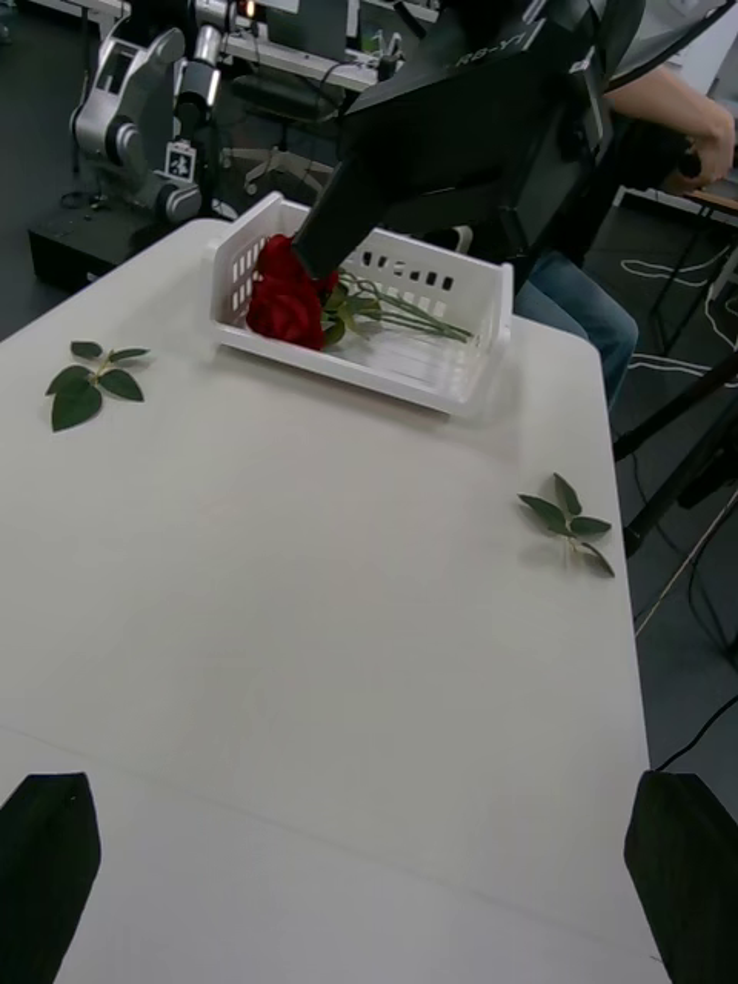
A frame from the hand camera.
I need the width of the red rose at (292, 312). Answer in mm. A rough figure will do. Answer in a sentence.
To grasp the red rose at (292, 312), the gripper must open about 87 mm.
Find the depth of the red rose at (292, 312). Answer in mm. A rough figure will do. Answer in a sentence.
The red rose at (292, 312) lies at roughly 720 mm from the camera.
